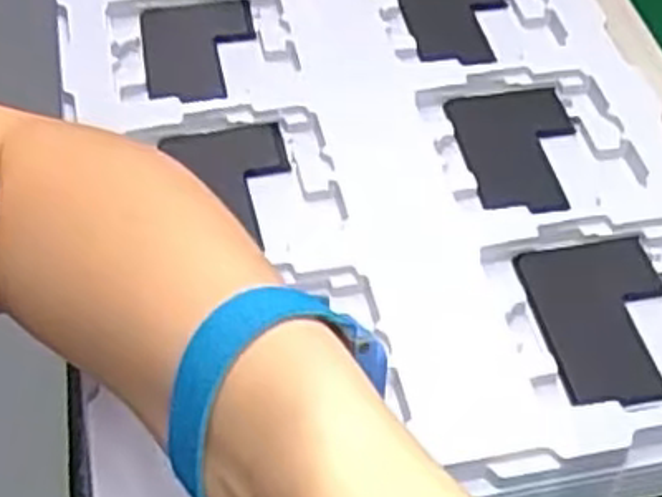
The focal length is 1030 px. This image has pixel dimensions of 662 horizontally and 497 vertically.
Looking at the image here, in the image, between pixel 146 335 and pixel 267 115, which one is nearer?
pixel 146 335

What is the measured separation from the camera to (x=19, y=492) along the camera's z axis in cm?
80.0

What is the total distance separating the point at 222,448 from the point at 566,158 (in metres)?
0.279

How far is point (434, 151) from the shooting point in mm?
468

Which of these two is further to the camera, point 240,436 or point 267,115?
point 267,115

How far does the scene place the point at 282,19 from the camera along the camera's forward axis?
1.735 ft

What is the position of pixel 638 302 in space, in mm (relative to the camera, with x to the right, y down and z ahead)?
(126, 22, 428)

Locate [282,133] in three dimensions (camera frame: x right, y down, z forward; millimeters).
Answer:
(-23, -55, 490)

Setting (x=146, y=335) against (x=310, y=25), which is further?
(x=310, y=25)

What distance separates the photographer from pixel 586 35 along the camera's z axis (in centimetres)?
52.4

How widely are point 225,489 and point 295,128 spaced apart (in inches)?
10.22

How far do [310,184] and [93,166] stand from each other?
0.463 ft

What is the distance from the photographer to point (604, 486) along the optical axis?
0.393 metres

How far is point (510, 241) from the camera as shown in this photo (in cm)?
44.0

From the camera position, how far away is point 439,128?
482 millimetres

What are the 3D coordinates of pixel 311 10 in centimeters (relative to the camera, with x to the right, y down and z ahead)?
(-1.0, -12.5, 53.9)

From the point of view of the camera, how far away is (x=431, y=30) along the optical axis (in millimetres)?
537

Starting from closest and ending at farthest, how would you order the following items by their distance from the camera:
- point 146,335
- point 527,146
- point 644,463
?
point 146,335 < point 644,463 < point 527,146

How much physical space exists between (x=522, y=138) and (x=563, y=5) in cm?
10.4

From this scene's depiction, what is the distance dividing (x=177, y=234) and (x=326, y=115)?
197 mm

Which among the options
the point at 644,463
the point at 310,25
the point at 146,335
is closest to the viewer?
the point at 146,335

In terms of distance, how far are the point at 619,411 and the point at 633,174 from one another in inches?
5.20

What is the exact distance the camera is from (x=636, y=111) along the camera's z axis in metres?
0.485
